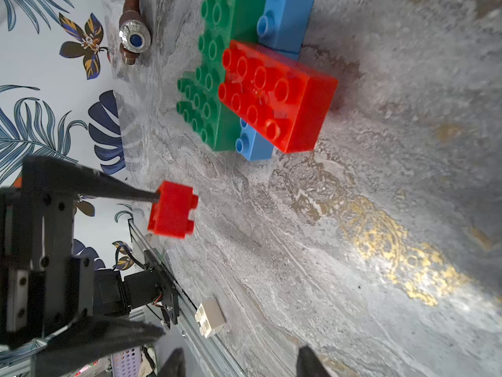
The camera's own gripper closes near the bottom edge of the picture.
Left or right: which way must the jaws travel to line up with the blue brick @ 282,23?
Right.
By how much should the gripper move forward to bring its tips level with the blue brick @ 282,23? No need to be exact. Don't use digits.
Ten centimetres.
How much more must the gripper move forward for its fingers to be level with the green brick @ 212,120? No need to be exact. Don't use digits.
Twelve centimetres.
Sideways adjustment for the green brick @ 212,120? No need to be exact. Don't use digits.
Left two centimetres.
